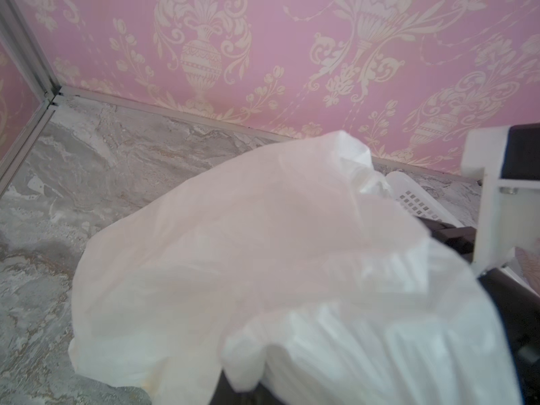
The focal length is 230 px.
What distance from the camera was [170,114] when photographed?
0.497 m

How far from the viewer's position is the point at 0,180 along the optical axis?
34.7 cm

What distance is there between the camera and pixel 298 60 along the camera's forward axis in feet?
1.430

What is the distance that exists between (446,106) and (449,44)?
0.146 metres

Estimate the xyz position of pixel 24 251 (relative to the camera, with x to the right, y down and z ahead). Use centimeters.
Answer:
(-36.7, 6.8, 30.8)

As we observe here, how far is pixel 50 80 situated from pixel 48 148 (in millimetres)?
172

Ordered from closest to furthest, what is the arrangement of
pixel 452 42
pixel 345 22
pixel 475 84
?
pixel 345 22
pixel 452 42
pixel 475 84

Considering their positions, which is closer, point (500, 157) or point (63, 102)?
point (500, 157)

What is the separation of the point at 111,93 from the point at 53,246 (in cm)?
33.9

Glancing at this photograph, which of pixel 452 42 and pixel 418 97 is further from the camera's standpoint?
pixel 418 97

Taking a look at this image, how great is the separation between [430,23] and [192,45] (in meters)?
0.405

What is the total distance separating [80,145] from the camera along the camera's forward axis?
1.315ft

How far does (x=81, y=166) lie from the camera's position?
385mm

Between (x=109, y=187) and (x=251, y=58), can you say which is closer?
(x=109, y=187)

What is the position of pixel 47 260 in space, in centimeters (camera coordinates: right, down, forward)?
(-33.4, 8.1, 31.4)

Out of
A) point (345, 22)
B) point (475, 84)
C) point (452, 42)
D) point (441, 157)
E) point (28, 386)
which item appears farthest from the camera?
point (441, 157)

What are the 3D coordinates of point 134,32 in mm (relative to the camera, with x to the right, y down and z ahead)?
(-245, -287, 386)

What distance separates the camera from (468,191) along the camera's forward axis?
70.4cm

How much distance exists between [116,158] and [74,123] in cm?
11.2

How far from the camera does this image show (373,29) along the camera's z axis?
1.299ft

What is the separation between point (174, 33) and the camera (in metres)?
0.390

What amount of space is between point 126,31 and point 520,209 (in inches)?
21.90

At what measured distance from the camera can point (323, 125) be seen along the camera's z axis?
56.9 cm
